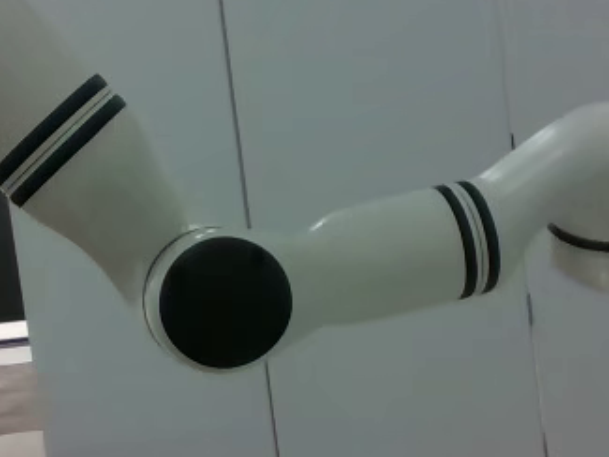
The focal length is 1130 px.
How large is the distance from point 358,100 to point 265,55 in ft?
0.457

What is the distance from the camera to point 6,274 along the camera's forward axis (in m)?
4.188

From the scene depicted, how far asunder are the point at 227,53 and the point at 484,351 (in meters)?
0.520

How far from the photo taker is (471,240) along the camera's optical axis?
0.530 meters

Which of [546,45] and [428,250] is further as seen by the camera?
[546,45]

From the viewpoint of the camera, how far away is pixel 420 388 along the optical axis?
5.011 ft

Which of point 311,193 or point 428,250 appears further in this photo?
point 311,193

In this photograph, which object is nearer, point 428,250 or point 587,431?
point 428,250

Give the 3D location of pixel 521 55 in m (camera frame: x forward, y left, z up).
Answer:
(1.423, -0.266, 0.212)

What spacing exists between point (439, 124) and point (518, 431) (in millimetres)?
415

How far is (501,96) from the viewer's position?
4.705 feet

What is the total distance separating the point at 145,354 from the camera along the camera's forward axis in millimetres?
1635

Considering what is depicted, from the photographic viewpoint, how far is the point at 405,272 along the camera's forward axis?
52.4cm

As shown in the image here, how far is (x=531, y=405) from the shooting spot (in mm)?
1487

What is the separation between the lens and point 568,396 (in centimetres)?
146.0

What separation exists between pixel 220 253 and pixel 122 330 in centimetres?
118.0

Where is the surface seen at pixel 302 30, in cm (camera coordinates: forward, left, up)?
(148.7, 0.3, 25.7)

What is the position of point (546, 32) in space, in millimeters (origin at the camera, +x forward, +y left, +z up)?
(1414, -293, 237)

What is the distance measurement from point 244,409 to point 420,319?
0.291 metres

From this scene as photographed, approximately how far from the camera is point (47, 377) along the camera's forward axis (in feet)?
5.526

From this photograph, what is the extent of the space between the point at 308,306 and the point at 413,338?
1026 millimetres
